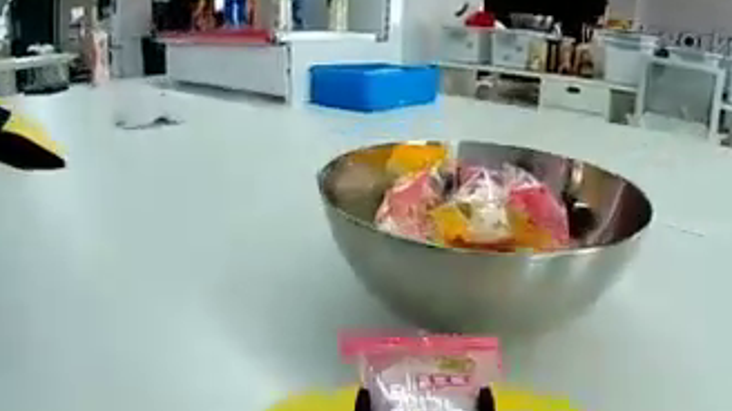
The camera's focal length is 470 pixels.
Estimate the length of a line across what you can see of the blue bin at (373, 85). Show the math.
Real size ≈ 31.8 cm
Edge pixels: (309, 87), (438, 87)
Size in pixels = 438 − 309 = 129 px
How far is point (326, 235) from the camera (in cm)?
40.3
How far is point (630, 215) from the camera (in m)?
0.269
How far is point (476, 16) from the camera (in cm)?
288.1
